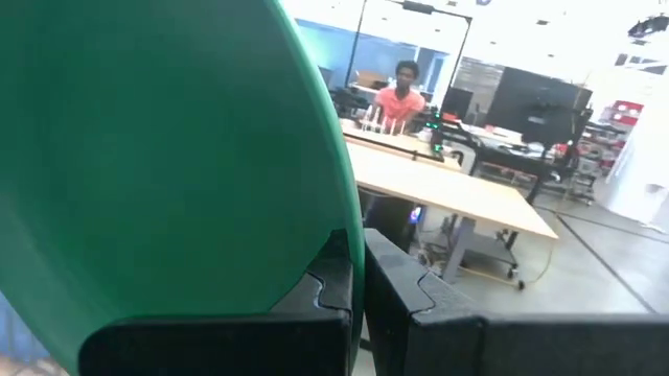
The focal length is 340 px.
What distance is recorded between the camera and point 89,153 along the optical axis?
146mm

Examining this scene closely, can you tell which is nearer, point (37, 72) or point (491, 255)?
point (37, 72)

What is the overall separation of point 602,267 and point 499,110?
78.17 inches

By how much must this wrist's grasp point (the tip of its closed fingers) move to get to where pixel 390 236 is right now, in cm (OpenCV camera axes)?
(41.7, 35.8, 241.2)

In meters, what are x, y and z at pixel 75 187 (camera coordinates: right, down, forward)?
(-0.117, 0.001, 0.152)

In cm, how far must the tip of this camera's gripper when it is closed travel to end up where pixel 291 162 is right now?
3.8

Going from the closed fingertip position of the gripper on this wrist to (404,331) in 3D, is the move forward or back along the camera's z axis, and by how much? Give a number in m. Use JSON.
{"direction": "back", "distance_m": 0.049}

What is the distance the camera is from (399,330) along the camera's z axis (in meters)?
0.062

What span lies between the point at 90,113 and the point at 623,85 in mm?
5343

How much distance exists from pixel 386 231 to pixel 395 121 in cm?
93.8

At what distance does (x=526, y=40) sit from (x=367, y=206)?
3137 millimetres

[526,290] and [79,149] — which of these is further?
[526,290]

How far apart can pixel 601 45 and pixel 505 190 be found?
3.159m

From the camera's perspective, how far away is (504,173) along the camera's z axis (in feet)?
8.507

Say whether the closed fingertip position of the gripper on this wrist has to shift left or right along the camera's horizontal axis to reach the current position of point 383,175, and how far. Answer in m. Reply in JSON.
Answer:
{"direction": "right", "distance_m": 0.265}

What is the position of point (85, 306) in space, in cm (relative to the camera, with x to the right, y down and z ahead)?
(-11.8, 5.8, 16.0)

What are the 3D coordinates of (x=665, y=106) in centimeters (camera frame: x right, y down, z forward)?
(391.5, -93.7, 395.6)

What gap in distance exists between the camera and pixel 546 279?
107.65 inches

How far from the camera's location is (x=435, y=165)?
7.502 feet

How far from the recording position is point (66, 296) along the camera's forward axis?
6.23 inches

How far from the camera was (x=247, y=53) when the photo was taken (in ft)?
0.361

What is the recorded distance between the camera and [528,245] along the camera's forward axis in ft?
10.209

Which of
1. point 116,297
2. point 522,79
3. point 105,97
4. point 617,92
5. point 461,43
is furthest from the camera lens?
point 617,92

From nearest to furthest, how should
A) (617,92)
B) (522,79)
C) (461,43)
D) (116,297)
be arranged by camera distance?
1. (116,297)
2. (522,79)
3. (461,43)
4. (617,92)

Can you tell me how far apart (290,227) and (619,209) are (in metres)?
5.523

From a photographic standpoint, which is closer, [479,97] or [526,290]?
[526,290]

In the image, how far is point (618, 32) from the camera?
3.821 metres
